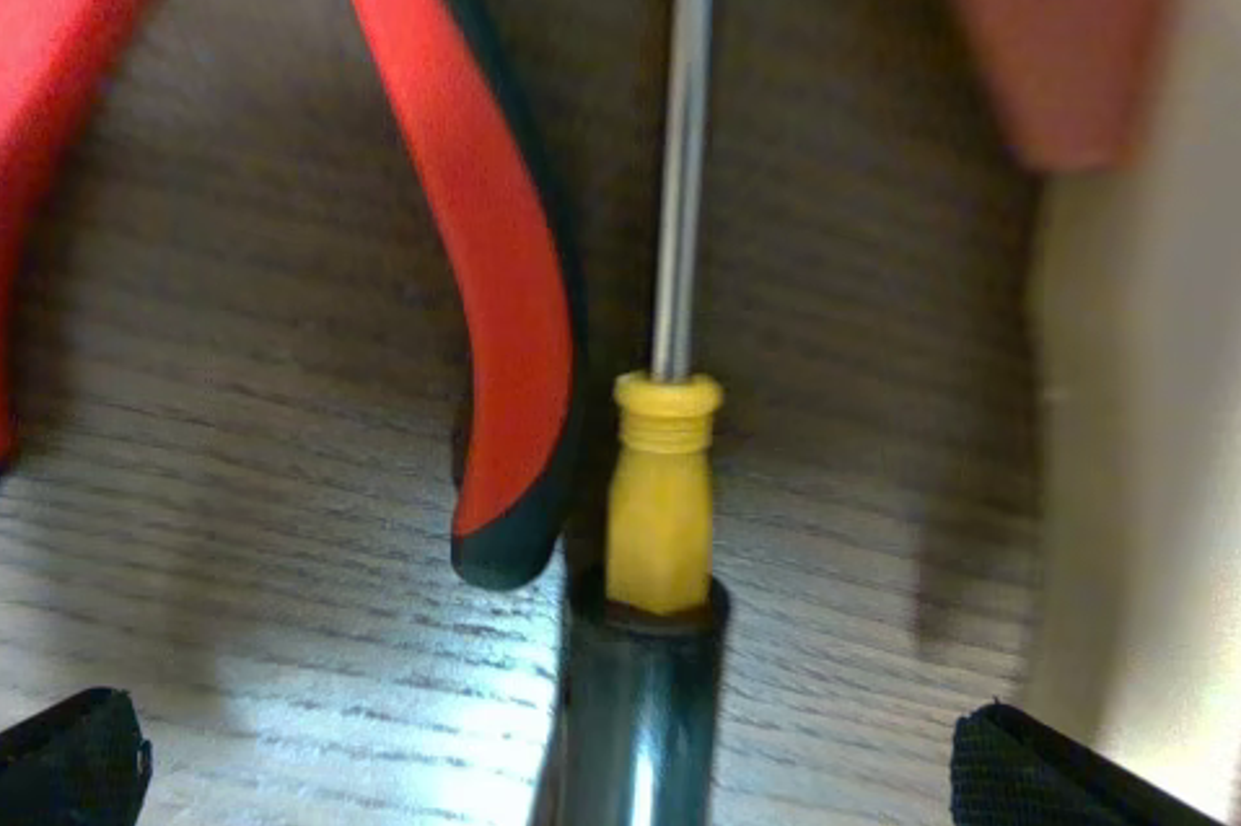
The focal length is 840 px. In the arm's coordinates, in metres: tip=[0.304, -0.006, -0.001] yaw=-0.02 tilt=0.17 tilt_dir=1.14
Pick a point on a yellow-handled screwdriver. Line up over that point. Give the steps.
Yellow-handled screwdriver: pixel (659, 547)
Where the gripper would land: (546, 745)
Gap right in the image ≈ 0.011 m
Gap up in the image ≈ 0.025 m
Image right, in the arm's axes = (cos(yaw), sin(yaw)) = (cos(-0.02), sin(-0.02)) = (1.000, -0.020)
Image up, in the arm's axes = (-sin(yaw), cos(yaw)) = (0.020, 1.000)
Move = gap right · image right + gap up · image up = 0.011 · (1.000, -0.020) + 0.025 · (0.020, 1.000) = (0.011, 0.025) m
Goal = tip + move = (0.304, -0.006) + (0.011, 0.025) = (0.315, 0.019) m
Distance to move = √(0.011² + 0.025²) = 0.027 m
Already lined up (within 0.02 m)? 0.027 ≥ 0.02, so no
